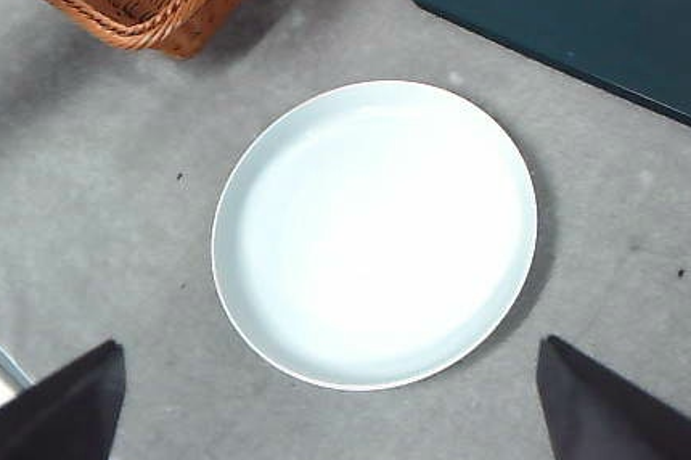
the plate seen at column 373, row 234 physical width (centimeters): 18.4
